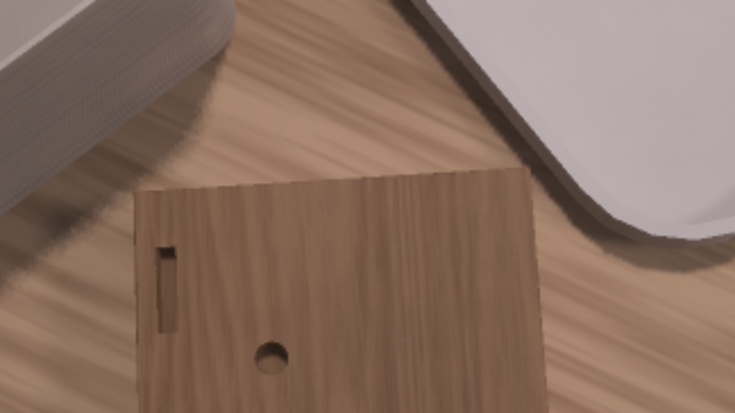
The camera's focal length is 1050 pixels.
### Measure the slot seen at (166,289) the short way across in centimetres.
0.5

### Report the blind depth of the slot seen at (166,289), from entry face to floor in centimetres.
0.4

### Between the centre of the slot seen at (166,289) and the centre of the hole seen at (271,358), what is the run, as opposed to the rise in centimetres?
3.1

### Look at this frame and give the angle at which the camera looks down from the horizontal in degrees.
76

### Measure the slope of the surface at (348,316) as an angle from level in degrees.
0

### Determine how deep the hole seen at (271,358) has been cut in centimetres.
0.6

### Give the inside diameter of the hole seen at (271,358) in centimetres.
0.8

